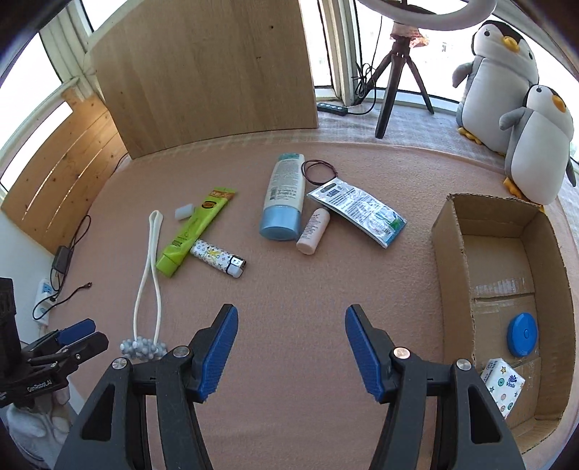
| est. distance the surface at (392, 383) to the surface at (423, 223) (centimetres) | 22.2 |
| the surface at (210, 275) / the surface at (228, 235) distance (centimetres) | 5.6 |
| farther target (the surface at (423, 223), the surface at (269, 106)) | surface at (269, 106) |
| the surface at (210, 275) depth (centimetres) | 25.5 |
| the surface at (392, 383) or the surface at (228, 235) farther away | surface at (228, 235) |
